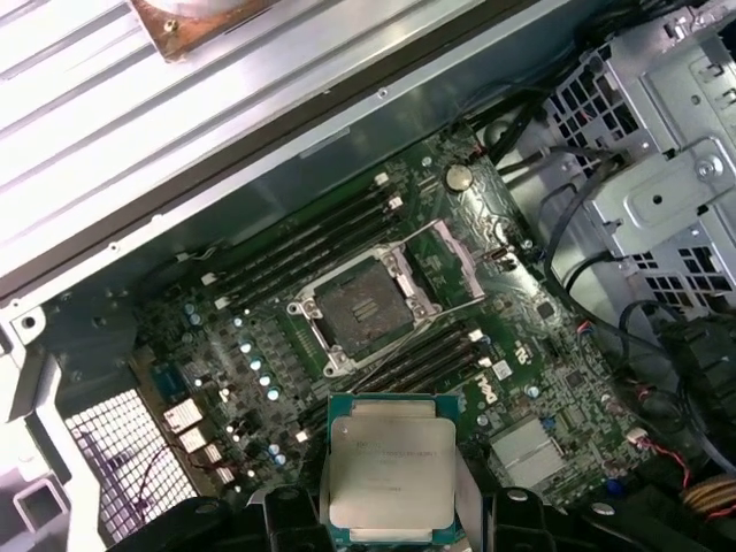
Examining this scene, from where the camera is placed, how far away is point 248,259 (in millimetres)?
349

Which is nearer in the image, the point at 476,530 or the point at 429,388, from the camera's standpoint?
the point at 476,530

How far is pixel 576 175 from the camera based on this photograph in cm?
36.8

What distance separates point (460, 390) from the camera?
354mm

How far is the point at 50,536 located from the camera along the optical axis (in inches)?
14.14

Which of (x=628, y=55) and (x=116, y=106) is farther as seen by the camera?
(x=116, y=106)

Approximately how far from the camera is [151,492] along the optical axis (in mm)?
267

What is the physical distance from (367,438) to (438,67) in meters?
0.161

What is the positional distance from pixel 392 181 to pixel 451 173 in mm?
45

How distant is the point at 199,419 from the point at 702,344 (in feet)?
1.110

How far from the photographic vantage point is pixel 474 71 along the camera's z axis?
0.248 metres

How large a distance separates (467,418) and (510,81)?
0.832 feet

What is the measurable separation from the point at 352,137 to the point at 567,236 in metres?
0.210

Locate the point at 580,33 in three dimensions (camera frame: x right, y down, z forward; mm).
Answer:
(142, -165, 300)

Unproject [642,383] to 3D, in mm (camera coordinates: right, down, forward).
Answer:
(214, 79, 350)

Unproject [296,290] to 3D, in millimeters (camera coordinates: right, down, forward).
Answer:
(-54, 6, 351)

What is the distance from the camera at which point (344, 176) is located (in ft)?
1.116

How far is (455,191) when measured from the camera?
354 millimetres

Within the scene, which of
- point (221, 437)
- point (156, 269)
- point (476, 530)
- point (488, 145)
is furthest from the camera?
point (488, 145)

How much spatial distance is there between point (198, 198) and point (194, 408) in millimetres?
180

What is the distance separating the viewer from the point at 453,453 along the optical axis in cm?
15.4

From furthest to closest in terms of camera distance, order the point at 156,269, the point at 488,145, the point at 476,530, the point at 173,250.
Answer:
the point at 488,145 → the point at 156,269 → the point at 173,250 → the point at 476,530
